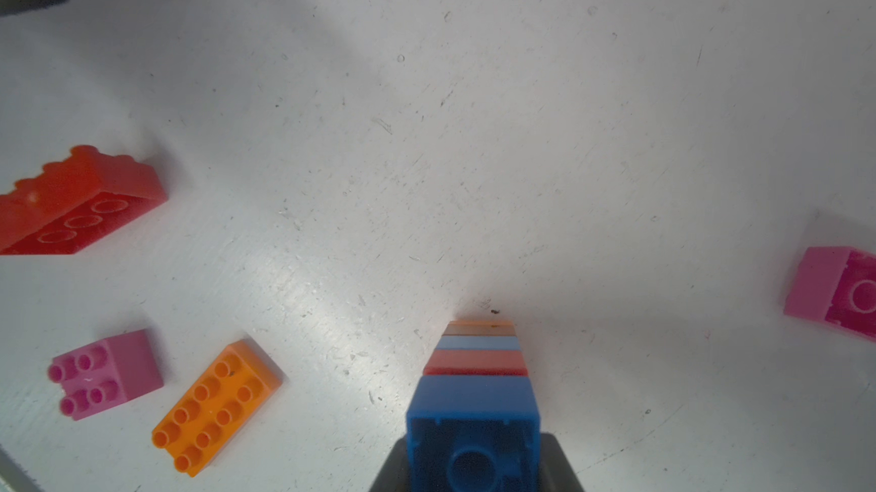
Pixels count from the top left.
**For a two-finger grasp, how wide is the orange oblong brick near (x=238, y=382), in centimeters?**
about 3.0 centimeters

**Distance, the blue brick near (x=474, y=416) to the pink brick near (x=106, y=374), in centimeters?**
about 19.8 centimeters

**Estimate the distance between the camera and the orange oblong brick near (x=238, y=382). I need it in centimeters.**
about 17.2 centimeters

**Tell me which of the blue brick near (x=474, y=416) and the pink brick near (x=106, y=374) is more distant from the lens.**
the pink brick

